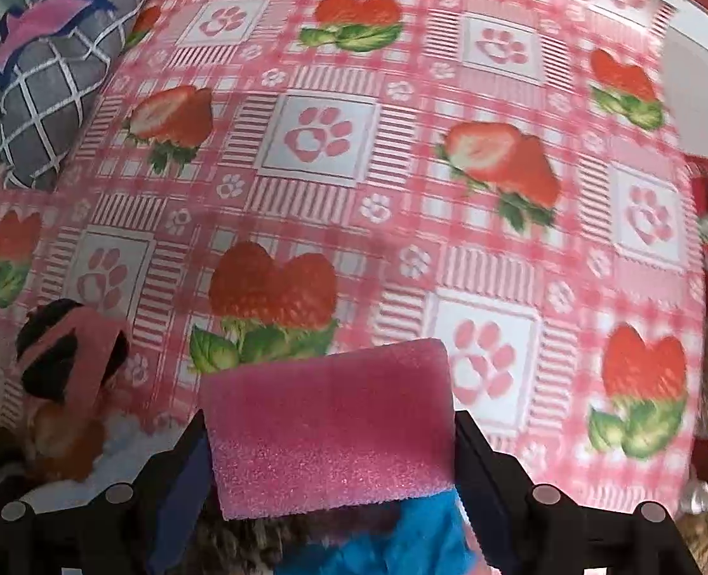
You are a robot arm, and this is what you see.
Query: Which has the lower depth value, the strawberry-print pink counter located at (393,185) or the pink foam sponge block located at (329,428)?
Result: pink foam sponge block
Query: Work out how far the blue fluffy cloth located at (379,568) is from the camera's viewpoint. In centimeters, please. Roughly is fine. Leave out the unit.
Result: 16
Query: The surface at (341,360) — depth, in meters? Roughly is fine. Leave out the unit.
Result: 0.11
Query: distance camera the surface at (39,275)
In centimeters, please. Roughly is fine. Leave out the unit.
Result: 23
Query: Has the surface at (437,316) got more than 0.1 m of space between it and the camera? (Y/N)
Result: Y
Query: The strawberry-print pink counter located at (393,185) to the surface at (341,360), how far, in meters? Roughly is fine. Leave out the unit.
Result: 0.16
